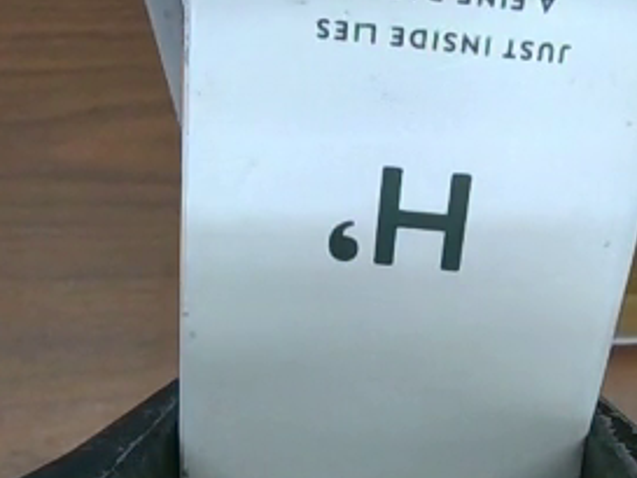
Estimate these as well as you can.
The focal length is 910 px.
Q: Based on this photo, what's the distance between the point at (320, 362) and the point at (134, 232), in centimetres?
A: 29.5 centimetres
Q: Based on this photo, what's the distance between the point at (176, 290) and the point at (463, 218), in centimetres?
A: 29.8 centimetres
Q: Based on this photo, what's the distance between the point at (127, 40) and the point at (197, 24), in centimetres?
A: 33.3 centimetres
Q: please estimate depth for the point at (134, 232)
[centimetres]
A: 40.2 centimetres
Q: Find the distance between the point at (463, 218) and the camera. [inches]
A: 4.3 inches
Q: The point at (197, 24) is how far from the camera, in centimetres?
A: 10.4 centimetres
